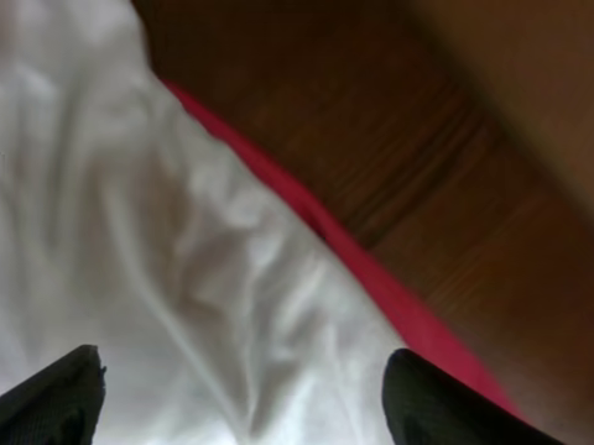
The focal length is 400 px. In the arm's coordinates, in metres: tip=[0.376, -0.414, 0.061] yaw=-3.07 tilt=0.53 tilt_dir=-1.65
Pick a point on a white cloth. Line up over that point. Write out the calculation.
White cloth: at (66, 224)
Spot straight below the gripper: (227, 322)
Offset right in the picture ≈ -0.065 m
Offset up in the picture ≈ 0.039 m
Picture right, in the arm's axes = (cos(yaw), sin(yaw)) = (cos(-3.07), sin(-3.07)) = (-0.997, -0.072)
Picture up, in the arm's axes = (-sin(yaw), cos(yaw)) = (0.072, -0.997)
Move = offset right · picture right + offset up · picture up = -0.065 · (-0.997, -0.072) + 0.039 · (0.072, -0.997) = (0.068, -0.034) m
Goal = tip + move = (0.376, -0.414) + (0.068, -0.034) = (0.444, -0.448) m
Distance to move = √(0.068² + (-0.034)²) = 0.076 m
Already lined up (within 0.02 m)? 0.076 ≥ 0.02, so no
